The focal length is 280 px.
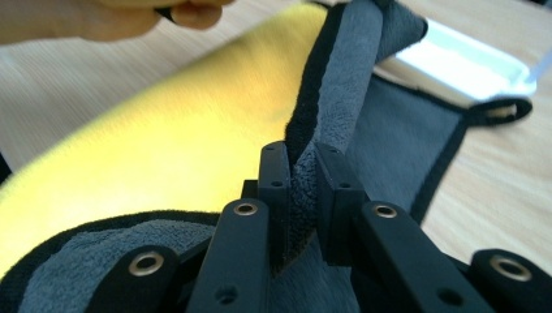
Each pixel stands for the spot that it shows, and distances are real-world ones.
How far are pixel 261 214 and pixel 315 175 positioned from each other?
0.037 meters

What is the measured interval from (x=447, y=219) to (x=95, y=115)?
0.241 m

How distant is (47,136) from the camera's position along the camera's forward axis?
0.183 m

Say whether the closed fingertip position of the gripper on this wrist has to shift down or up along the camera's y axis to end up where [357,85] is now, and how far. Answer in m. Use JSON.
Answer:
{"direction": "up", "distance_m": 0.049}

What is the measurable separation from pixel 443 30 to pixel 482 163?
144mm

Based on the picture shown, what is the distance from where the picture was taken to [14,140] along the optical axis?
0.585 feet

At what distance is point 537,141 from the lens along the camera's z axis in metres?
0.219

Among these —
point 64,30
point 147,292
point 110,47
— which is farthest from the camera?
point 110,47

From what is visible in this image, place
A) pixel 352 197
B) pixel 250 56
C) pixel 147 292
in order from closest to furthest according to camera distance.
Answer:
pixel 147 292
pixel 352 197
pixel 250 56

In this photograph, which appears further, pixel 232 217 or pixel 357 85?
pixel 357 85

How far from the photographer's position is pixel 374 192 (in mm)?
172

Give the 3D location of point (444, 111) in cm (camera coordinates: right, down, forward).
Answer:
(13.6, -3.7, 22.5)

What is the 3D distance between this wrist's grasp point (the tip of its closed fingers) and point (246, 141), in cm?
8.7

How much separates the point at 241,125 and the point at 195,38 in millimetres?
125

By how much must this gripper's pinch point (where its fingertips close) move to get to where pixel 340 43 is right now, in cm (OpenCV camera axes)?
(3.1, -7.7, 6.0)

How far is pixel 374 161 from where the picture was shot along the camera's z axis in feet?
0.616

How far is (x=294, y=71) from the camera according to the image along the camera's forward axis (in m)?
0.216

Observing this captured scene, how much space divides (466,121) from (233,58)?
0.189 metres

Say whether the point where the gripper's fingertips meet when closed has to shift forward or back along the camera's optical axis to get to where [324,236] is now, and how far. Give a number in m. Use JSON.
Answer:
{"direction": "back", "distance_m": 0.025}

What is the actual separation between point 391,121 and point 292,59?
89 millimetres

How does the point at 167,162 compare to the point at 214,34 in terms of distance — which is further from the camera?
the point at 214,34

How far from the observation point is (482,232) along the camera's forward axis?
165 mm

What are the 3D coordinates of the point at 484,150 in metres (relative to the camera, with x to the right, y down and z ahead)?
(0.155, -0.005, 0.207)

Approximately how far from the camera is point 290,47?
22.1 cm

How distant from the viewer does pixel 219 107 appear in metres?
0.203

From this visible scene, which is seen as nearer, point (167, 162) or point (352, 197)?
point (352, 197)

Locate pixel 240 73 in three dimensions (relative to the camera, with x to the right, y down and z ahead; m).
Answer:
(-0.026, -0.063, 0.215)
